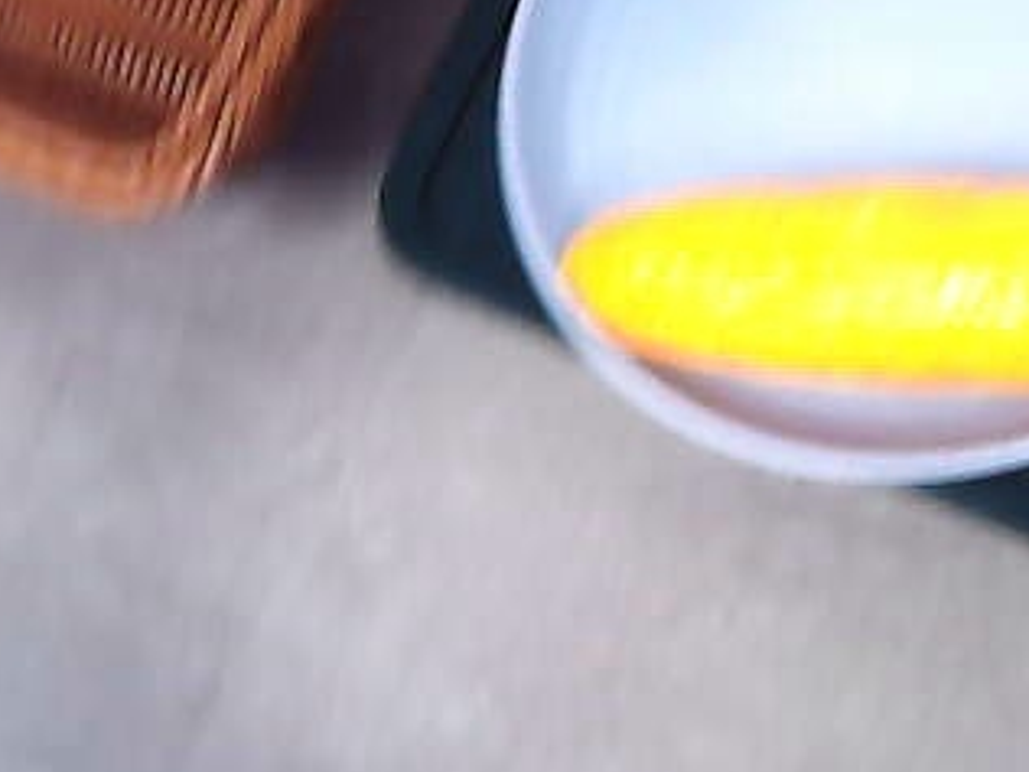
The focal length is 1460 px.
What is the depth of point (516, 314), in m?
0.386
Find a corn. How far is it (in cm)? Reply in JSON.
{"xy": [887, 281], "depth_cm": 31.1}
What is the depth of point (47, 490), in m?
0.429
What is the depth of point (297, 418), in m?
0.406
